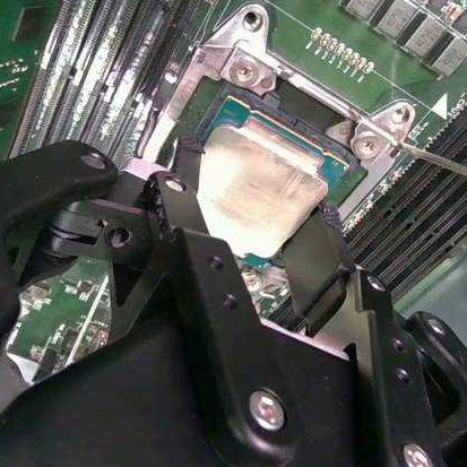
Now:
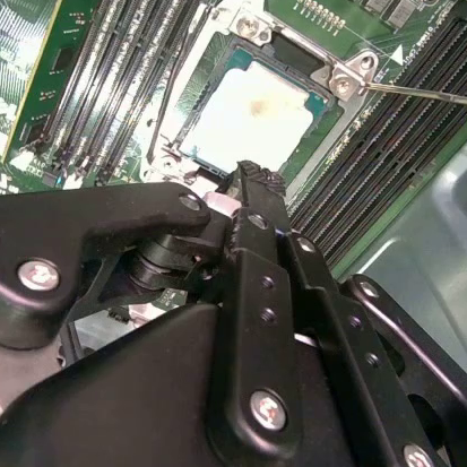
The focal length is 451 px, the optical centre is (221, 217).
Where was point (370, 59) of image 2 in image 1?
[404, 111]
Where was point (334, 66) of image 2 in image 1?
[357, 121]
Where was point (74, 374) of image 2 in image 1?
on the gripper
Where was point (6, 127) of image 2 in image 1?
out of view
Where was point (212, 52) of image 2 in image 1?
[198, 101]
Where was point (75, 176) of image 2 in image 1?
hidden
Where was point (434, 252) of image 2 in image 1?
out of view
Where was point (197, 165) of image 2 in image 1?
hidden
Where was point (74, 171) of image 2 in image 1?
hidden
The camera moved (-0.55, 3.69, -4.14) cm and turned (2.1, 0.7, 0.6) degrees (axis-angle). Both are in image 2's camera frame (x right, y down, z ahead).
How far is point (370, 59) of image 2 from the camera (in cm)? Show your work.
Same point in image 1: (404, 111)
Lens distortion: small
Without the rotation = (404, 111) rotated by (-2.1, -0.7, -0.6) degrees = (395, 127)
Shift in y = 127 - 59 = 68 px
Pixels from centre = 127 - 217 = -90 px
Depth = (focal length × move down - pixels from centre × move ahead) / shift = (451 × 3.69 - (-90) × (-4.14)) / 68 = (1664.19 - 372.6) / 68 = 1291.59 / 68 = 19.0 cm
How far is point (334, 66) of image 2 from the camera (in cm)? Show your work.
Same point in image 1: (357, 121)
Lens distortion: small
Without the rotation = (357, 121) rotated by (-2.1, -0.7, -0.6) degrees = (349, 137)
Shift in y = 137 - 66 = 71 px
Pixels from centre = 137 - 217 = -80 px
Depth = (focal length × move down - pixels from centre × move ahead) / shift = (451 × 3.69 - (-80) × (-4.14)) / 71 = (1664.19 - 331.2) / 71 = 1332.99 / 71 = 18.8 cm
